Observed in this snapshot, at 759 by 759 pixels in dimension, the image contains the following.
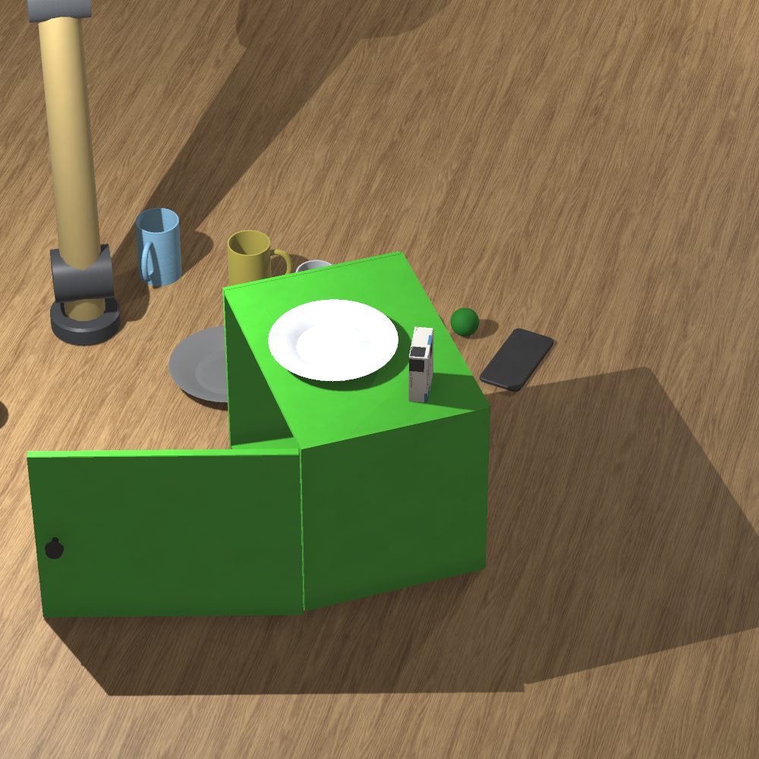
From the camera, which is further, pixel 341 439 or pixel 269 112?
pixel 269 112

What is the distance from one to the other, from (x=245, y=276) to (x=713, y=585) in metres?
0.994

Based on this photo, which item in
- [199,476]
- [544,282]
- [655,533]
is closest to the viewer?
[199,476]

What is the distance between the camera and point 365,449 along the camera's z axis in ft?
13.823

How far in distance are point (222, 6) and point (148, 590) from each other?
167.7 cm

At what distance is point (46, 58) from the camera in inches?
180.40

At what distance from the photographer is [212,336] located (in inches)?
190.95

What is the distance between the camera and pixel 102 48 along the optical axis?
5544mm

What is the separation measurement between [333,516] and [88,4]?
0.896 metres

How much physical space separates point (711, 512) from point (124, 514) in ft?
3.053

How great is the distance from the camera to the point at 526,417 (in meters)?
4.718

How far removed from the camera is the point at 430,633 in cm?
433.9

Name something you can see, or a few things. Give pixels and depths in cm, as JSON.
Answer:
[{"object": "mug", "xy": [159, 247], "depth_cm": 492.9}]

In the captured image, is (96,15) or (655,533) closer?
(655,533)

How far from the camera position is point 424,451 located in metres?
4.254

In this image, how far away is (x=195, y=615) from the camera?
4.363 m

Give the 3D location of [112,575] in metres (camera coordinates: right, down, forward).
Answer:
(-0.390, 0.287, 4.310)

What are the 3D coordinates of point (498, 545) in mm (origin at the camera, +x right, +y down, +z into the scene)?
(181, 252, 4486)
